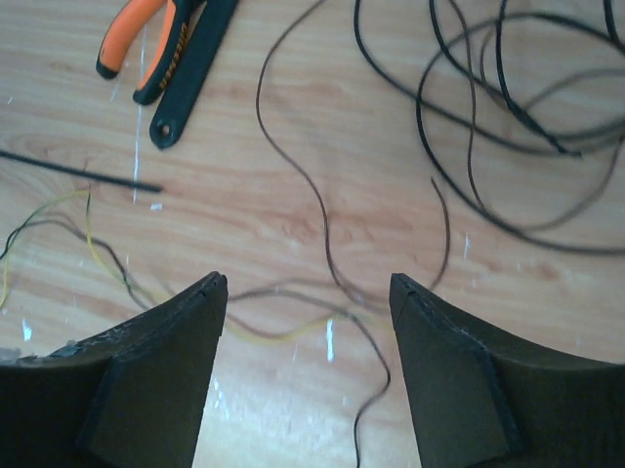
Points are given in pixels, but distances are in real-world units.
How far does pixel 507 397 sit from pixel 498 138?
7.67 inches

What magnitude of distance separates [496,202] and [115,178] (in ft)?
0.868

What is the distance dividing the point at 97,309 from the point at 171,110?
162mm

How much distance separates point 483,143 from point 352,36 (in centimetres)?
10.6

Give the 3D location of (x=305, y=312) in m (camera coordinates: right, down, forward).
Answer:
(-0.003, 0.053, 0.250)

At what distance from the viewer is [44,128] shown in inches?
11.88

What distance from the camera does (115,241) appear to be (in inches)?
11.26

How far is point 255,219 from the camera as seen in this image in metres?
0.258

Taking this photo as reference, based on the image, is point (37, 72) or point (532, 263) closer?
point (532, 263)

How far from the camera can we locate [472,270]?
0.737 feet

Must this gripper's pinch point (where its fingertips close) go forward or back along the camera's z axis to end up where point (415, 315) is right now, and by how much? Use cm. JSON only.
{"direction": "back", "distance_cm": 3.5}

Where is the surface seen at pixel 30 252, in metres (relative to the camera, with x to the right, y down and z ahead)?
(-0.228, 0.017, 0.307)

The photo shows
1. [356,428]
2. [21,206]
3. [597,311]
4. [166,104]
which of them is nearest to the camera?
[597,311]

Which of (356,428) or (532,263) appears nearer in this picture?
(532,263)

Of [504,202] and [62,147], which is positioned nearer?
[504,202]

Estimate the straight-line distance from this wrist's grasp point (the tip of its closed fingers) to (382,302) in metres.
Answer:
0.106

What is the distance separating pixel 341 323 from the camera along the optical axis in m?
0.245

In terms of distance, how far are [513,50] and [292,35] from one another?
13.6 centimetres

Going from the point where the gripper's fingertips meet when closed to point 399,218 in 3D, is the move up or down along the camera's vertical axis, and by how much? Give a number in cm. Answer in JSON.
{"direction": "up", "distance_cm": 2.7}

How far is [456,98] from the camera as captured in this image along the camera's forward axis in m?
0.226

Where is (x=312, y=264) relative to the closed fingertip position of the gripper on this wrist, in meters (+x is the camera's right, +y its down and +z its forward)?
(0.008, 0.002, 0.100)

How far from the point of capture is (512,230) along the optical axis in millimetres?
219

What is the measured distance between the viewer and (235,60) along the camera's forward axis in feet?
0.853

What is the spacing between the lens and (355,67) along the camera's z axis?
0.240 m

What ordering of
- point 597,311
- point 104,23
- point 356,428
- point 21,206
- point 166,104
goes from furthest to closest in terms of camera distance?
point 21,206, point 104,23, point 166,104, point 356,428, point 597,311

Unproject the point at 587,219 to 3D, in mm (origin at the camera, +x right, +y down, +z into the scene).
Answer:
(155, -7, 210)

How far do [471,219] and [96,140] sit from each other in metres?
0.275
